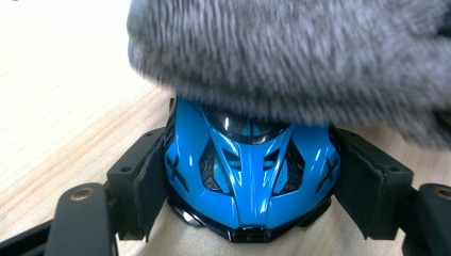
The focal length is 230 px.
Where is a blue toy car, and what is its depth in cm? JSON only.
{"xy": [252, 168], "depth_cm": 7.5}
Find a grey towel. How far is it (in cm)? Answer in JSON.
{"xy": [308, 61], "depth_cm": 6.5}
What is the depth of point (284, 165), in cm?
7.6
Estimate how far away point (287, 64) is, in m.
0.066
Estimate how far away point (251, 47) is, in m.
0.067
